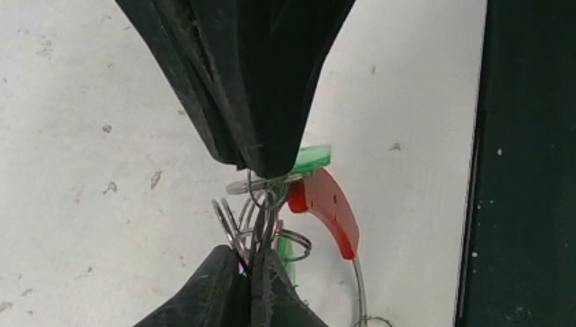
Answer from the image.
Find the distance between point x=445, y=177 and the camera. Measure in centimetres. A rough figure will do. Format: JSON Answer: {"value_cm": 30}
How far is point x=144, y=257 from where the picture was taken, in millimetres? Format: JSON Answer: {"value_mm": 287}
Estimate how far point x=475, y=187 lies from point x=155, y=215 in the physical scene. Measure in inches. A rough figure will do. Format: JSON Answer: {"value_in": 6}
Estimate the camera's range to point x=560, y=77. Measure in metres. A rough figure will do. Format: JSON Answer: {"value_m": 0.32}
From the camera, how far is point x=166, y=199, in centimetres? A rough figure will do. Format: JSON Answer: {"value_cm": 30}
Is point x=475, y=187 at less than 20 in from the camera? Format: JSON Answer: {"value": true}
